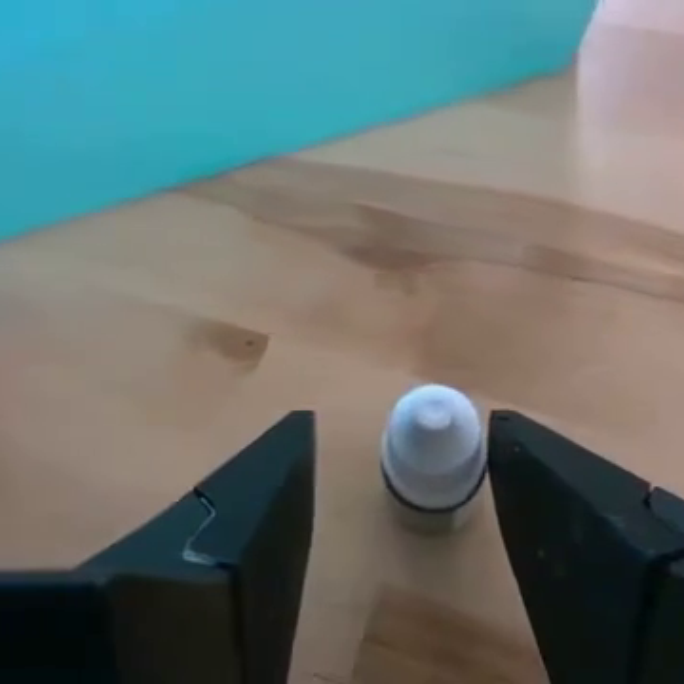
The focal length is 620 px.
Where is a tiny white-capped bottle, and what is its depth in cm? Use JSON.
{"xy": [430, 456], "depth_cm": 10.7}
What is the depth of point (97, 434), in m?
0.14
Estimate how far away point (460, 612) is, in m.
0.12
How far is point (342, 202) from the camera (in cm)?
17.0
